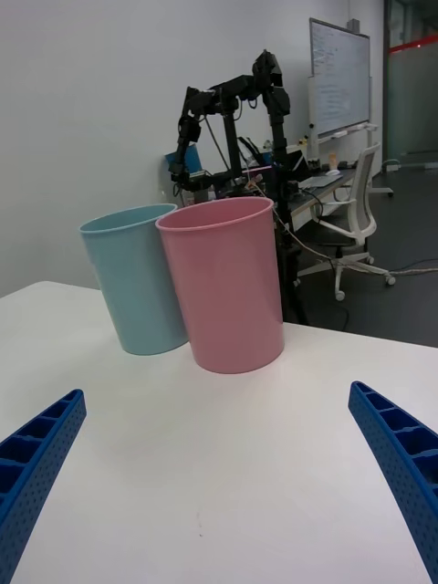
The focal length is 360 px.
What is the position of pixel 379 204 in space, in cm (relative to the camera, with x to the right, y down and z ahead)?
(201.3, -110.5, 437.6)

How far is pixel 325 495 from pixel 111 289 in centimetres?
40.5

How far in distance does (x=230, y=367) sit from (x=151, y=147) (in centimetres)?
187.2

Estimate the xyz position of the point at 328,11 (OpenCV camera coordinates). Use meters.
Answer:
(1.219, -3.038, 3.791)

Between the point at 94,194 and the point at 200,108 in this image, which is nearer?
the point at 200,108

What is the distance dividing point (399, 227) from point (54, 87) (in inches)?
124.16

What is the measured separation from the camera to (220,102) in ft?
3.220

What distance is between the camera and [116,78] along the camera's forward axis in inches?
72.42

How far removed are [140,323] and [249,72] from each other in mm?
2846

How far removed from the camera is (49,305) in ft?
2.975

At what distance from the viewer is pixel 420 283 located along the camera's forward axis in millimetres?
2383

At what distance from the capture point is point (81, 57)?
1.679 m

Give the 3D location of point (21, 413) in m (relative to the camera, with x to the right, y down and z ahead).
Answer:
(-0.283, 0.174, 0.520)

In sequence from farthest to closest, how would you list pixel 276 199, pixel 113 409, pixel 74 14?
pixel 74 14
pixel 276 199
pixel 113 409

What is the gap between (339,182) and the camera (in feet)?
7.639

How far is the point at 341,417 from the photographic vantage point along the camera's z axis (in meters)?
0.409

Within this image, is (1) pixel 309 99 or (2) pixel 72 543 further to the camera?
(1) pixel 309 99

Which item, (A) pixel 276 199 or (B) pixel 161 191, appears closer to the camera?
(A) pixel 276 199

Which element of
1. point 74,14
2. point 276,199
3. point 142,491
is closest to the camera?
point 142,491

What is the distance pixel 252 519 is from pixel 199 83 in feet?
8.446

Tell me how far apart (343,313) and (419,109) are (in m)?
5.221

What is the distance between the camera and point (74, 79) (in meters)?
1.662

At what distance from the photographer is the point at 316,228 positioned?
8.227ft
